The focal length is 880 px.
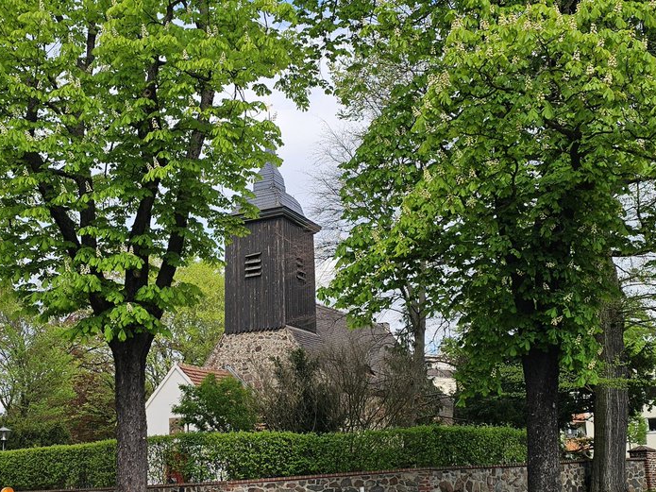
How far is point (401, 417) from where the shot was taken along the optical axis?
22153 mm

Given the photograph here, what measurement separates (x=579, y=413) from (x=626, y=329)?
1108 centimetres

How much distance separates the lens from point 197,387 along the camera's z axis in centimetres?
2158

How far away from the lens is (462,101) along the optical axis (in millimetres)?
11480

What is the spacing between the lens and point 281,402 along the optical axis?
2144 cm

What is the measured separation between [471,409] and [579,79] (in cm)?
1798

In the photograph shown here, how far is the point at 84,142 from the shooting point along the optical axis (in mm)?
13485

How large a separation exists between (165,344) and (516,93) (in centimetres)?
3933

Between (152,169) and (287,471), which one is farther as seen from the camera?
(287,471)

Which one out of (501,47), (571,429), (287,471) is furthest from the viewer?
(571,429)

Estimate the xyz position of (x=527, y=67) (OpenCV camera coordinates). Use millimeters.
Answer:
(2561, -2294, 11251)

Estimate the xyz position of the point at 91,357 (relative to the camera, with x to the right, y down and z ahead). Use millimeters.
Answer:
(-11344, 5346, 43039)

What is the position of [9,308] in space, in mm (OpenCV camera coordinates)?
(-9762, 1916, 27705)

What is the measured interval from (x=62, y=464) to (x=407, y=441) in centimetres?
819

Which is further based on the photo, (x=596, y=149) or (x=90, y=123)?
(x=90, y=123)

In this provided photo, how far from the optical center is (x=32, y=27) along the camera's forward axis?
13151mm

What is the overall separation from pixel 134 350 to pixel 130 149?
3257mm

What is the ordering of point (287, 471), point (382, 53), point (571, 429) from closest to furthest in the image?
point (382, 53) → point (287, 471) → point (571, 429)

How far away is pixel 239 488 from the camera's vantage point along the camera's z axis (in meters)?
18.2

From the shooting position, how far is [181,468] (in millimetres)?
19279

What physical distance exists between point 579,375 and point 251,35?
7.34 meters

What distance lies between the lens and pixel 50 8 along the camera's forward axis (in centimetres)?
1365

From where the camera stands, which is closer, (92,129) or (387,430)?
(92,129)
